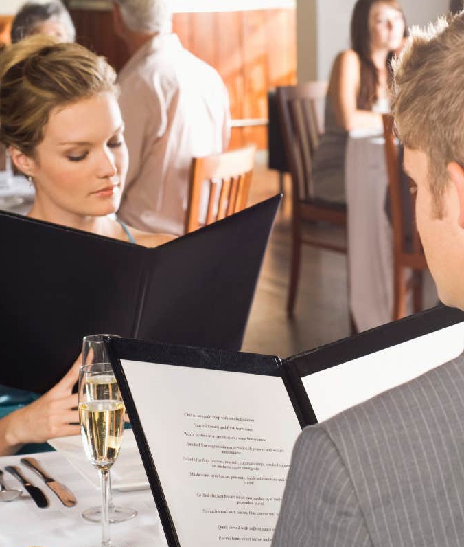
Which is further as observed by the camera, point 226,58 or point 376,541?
point 226,58

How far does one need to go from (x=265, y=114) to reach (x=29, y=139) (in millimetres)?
7193

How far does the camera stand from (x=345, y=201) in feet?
15.2

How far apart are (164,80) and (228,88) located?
5.28 metres

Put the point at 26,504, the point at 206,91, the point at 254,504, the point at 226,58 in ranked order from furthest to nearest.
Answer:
1. the point at 226,58
2. the point at 206,91
3. the point at 26,504
4. the point at 254,504

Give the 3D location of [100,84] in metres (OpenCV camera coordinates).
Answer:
(-0.24, -0.35, 1.91)

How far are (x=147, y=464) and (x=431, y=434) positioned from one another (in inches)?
15.0

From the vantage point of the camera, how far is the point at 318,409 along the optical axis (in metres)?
0.97

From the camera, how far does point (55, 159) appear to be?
190 cm

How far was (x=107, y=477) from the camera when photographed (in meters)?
1.13

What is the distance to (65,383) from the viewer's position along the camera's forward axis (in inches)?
56.0

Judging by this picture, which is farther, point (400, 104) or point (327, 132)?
point (327, 132)

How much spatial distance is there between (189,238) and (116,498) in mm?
344

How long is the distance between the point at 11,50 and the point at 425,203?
4.48 ft

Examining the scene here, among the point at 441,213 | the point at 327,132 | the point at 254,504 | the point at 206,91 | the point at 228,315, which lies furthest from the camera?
the point at 327,132

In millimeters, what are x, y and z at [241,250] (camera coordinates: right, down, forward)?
(13, -33, 1477)

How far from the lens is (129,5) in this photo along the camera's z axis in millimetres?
3670

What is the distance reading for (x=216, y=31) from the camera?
8.62m

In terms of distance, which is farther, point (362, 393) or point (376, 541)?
point (362, 393)

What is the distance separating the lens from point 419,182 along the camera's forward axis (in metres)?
0.78

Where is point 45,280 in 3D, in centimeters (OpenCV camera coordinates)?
(-26, 1, 142)

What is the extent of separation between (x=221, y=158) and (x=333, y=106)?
1.51 m

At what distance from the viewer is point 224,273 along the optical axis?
148 cm
